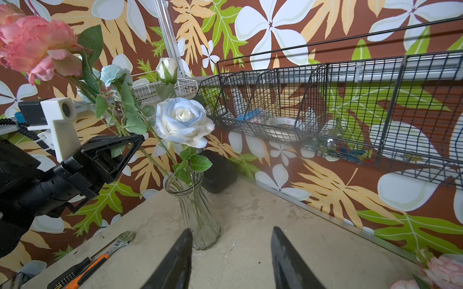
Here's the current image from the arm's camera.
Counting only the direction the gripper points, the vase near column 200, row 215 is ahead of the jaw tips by 23.6cm.
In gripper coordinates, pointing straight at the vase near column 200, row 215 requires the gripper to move down.
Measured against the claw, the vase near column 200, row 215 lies left.
